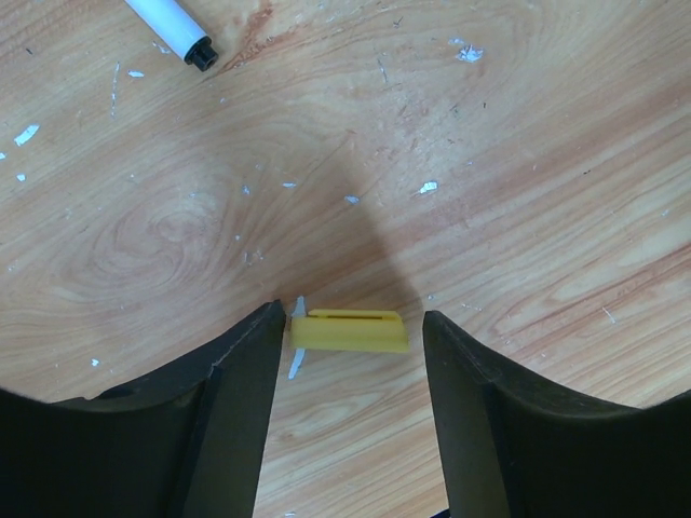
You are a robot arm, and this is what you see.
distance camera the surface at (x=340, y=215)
about 14.3 centimeters
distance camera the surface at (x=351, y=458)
about 17.5 centimeters
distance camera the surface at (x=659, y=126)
about 14.4 centimeters
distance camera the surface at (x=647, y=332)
about 17.1 centimeters
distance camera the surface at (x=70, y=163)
about 12.9 centimeters
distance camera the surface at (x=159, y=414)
about 6.1 centimeters
